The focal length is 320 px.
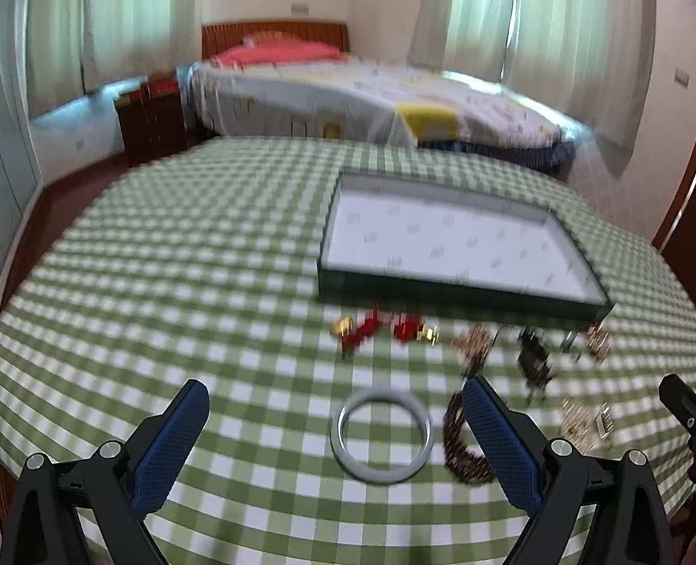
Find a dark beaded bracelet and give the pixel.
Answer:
(458, 444)

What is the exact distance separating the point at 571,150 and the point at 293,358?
73.31 inches

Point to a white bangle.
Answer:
(380, 436)

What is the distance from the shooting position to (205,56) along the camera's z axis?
171.0 centimetres

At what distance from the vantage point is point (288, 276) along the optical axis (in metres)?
0.296

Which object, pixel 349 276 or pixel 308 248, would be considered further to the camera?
pixel 308 248

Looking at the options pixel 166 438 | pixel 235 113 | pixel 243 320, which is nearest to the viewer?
pixel 166 438

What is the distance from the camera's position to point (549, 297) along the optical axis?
0.256 meters

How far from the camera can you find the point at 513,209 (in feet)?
1.363

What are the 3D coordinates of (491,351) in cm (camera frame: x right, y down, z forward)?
(12.5, 5.9, 24.9)

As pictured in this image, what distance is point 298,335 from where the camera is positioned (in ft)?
0.810

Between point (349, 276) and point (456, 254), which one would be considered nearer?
point (349, 276)

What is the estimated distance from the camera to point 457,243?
359 mm

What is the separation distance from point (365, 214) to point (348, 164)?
16.6cm

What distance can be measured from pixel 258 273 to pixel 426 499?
24.2 cm

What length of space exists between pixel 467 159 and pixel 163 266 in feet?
2.063

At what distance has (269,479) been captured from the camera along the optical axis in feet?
0.534

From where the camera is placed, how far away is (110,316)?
0.780 ft

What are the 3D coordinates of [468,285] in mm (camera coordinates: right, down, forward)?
(103, 2, 255)
